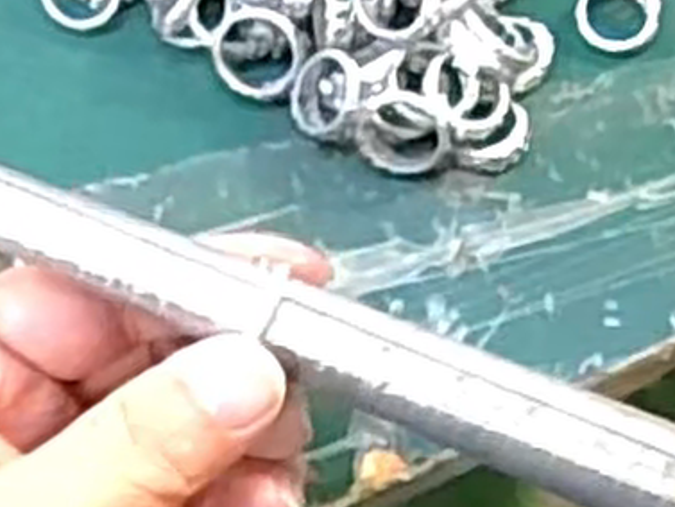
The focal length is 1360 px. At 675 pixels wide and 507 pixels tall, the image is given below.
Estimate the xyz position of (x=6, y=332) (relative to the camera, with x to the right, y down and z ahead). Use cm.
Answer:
(-5.5, 1.3, 24.8)

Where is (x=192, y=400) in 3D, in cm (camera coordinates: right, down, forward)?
(-2.3, 2.4, 23.8)

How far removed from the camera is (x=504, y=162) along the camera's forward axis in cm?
32.2

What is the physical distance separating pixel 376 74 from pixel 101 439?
0.394 ft

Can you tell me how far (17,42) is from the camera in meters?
0.35

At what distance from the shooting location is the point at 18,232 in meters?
0.24

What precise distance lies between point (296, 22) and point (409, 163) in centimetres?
4.3

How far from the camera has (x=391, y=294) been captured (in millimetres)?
313

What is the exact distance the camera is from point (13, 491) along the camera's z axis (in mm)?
232

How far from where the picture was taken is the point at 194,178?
1.093ft

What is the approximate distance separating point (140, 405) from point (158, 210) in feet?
0.33

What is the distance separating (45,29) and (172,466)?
6.16 inches

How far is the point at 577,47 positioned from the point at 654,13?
22mm

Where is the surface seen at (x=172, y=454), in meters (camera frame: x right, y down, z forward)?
(-0.026, 0.033, 0.235)

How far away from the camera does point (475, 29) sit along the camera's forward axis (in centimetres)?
31.7

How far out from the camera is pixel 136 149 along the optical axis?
0.34 metres

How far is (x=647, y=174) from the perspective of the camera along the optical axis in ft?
1.04
